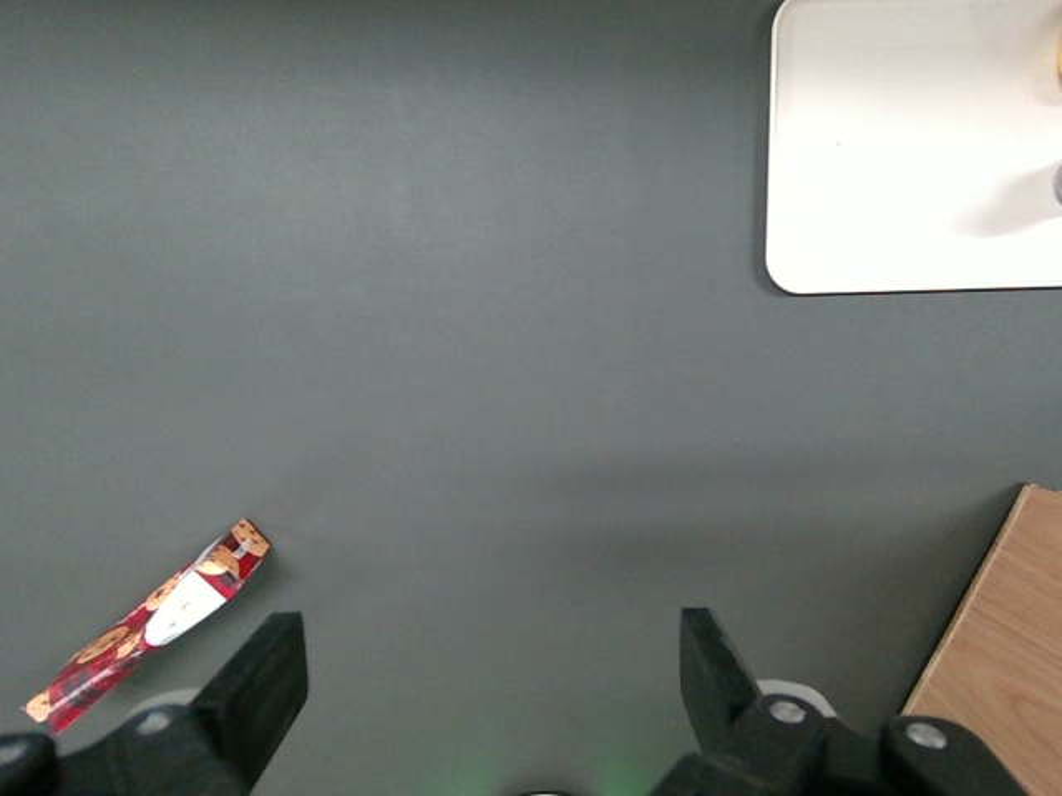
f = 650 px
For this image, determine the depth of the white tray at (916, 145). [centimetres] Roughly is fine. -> 59 centimeters.
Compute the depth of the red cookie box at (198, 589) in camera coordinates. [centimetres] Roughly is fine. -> 57 centimeters.
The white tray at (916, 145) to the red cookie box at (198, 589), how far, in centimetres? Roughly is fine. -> 77 centimeters.
